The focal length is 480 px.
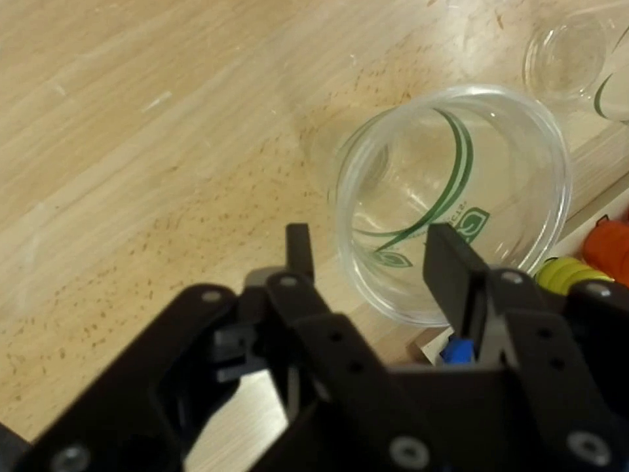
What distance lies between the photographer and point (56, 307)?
0.862ft

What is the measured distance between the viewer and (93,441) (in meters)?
0.077

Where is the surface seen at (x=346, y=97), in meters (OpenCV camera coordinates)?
(0.018, -0.078, 0.268)

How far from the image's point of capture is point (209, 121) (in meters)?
0.251

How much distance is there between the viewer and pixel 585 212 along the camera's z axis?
1.117 ft

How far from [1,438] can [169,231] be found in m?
1.240

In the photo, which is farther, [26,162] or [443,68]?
[443,68]

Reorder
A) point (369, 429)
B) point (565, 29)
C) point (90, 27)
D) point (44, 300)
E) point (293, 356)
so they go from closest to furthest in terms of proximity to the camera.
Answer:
1. point (369, 429)
2. point (293, 356)
3. point (90, 27)
4. point (44, 300)
5. point (565, 29)

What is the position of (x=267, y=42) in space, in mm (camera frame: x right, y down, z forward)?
(-24, -100, 245)

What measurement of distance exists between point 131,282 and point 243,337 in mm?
175

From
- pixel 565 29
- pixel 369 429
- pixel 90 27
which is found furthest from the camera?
pixel 565 29

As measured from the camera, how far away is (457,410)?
8.8 cm

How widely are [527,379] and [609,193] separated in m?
0.309

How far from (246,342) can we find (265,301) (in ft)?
0.038

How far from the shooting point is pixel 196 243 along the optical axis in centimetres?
27.3

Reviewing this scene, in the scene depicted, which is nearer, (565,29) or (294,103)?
(294,103)

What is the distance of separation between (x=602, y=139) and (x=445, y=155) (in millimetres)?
122

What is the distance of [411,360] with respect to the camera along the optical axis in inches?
13.91

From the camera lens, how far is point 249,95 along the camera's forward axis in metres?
0.252

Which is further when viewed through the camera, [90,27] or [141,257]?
[141,257]

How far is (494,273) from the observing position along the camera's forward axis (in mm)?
132

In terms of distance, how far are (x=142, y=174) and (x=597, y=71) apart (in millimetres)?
286

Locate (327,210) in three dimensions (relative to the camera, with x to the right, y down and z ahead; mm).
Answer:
(8, -16, 290)
